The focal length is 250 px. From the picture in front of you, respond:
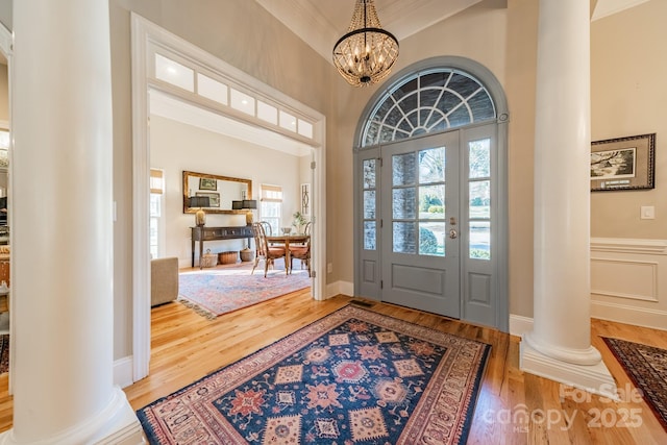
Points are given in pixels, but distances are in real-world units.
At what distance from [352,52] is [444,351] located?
2521 mm

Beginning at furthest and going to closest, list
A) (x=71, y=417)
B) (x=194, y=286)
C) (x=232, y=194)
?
(x=232, y=194)
(x=194, y=286)
(x=71, y=417)

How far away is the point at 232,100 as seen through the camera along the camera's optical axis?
7.73ft

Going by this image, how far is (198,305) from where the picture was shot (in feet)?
10.2

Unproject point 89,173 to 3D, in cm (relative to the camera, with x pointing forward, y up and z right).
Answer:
(106, 20, -102)

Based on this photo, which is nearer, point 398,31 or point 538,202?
point 538,202

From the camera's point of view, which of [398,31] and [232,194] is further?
[232,194]

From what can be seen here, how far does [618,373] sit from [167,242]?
6608mm

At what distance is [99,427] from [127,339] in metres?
0.79

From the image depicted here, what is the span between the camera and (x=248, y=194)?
671cm

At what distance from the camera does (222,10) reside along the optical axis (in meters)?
2.24

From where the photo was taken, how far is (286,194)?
776 centimetres

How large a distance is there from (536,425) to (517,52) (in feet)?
9.50

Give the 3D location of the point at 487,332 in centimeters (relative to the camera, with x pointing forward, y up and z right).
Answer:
(239, -104, 145)

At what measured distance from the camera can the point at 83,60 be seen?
1044 millimetres

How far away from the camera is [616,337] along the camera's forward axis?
224cm

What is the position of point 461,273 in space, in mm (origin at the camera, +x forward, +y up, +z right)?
(2664, -534, 1336)

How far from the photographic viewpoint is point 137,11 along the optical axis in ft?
5.68

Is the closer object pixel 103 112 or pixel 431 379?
pixel 103 112

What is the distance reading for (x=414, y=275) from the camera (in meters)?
3.00

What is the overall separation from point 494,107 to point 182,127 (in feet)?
18.9

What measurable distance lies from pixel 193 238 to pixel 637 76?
7.04 m

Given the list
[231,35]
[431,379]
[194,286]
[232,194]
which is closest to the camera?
[431,379]
